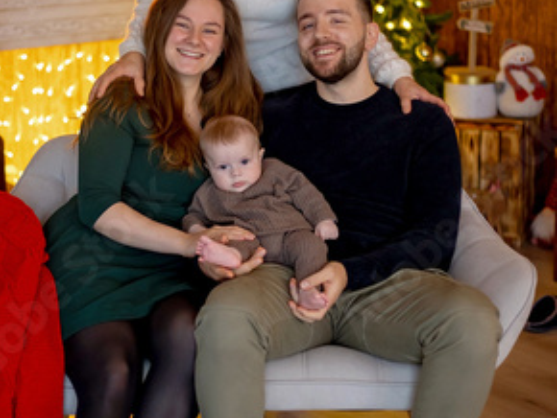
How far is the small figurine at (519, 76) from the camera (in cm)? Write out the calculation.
Opposite edges: (522, 44), (522, 118)
Actual size: about 27.5 cm
Size in pixels = 118 - 44 = 74 px
Focal length: about 1100 px
Depth = focal length * actual size / size in pixels = 1100 * 27.5 / 74 = 408.8 cm
